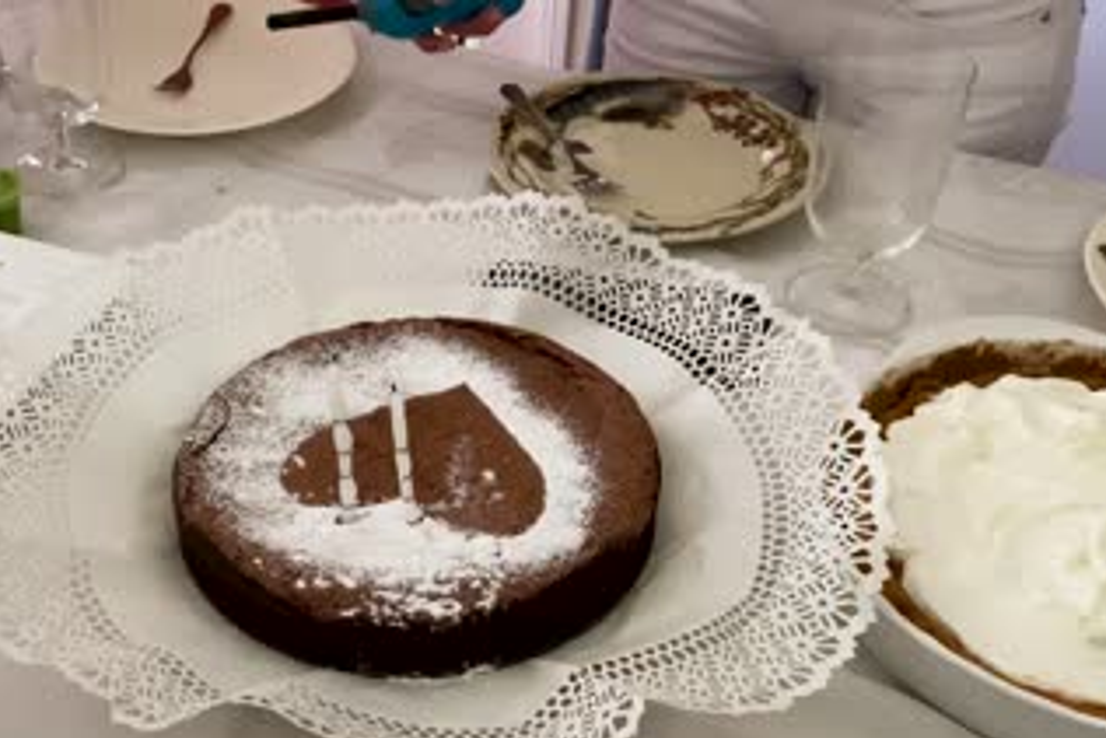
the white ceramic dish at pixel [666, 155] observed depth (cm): 130.9
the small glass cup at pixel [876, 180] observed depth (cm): 119.1
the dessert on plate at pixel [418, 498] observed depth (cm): 101.4
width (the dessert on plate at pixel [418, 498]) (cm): 22.4
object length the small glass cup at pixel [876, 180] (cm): 16.0
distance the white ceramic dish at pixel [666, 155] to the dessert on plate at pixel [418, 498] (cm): 38.8
